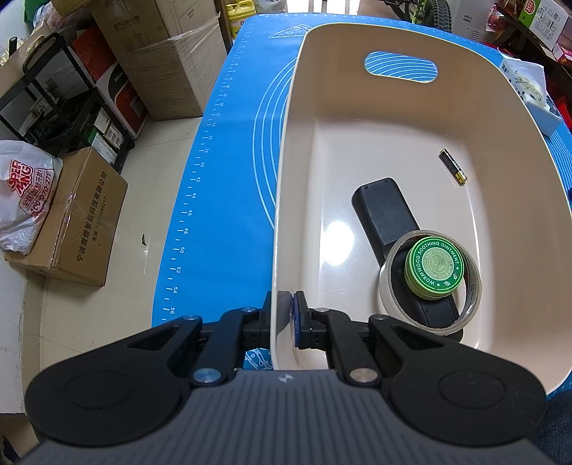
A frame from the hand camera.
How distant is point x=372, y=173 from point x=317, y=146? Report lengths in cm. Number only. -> 6.2
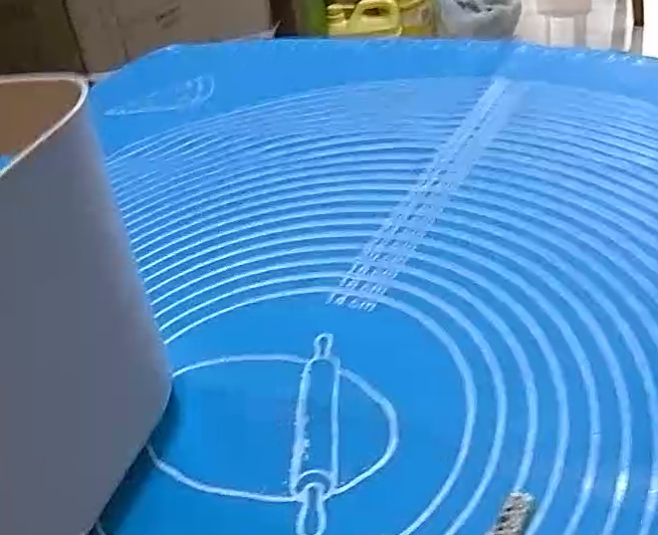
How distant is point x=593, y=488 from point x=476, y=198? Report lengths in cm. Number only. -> 16.4
